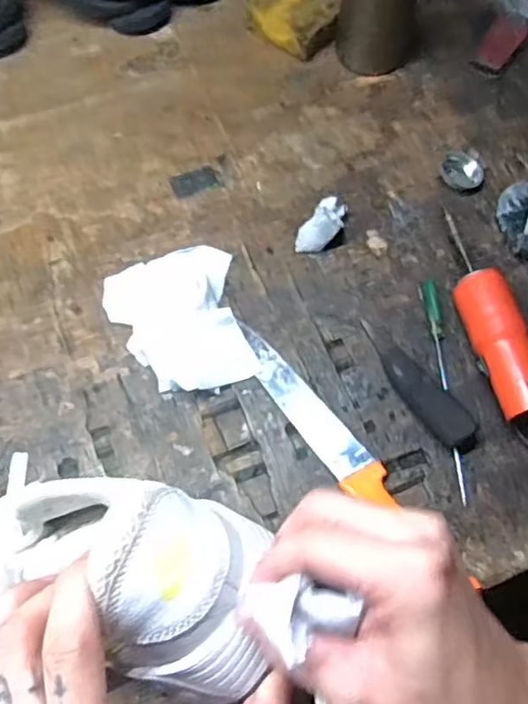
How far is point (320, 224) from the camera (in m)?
0.552
